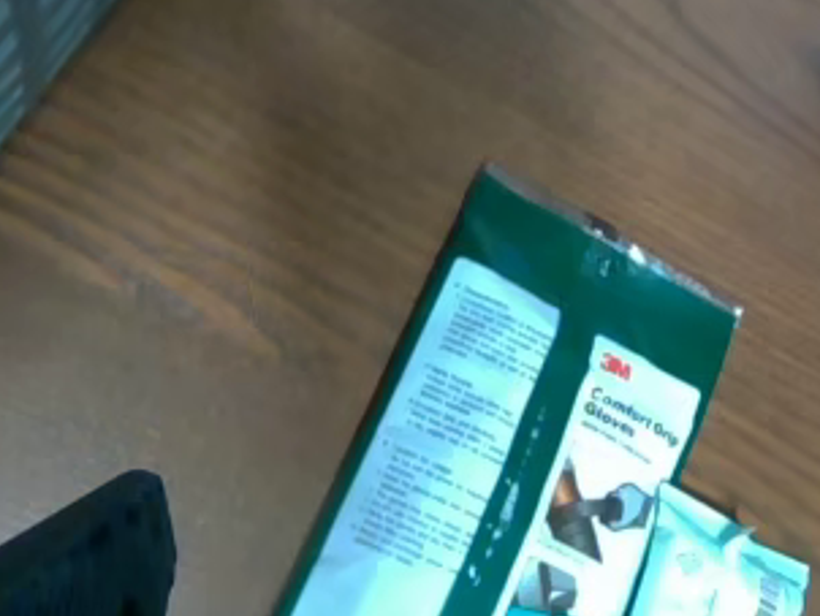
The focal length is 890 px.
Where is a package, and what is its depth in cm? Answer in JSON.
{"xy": [468, 565], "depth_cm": 33.6}
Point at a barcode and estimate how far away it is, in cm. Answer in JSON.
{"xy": [769, 584], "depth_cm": 37.8}
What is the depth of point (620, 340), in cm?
39.1
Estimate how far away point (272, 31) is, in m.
0.374
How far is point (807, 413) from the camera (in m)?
0.425
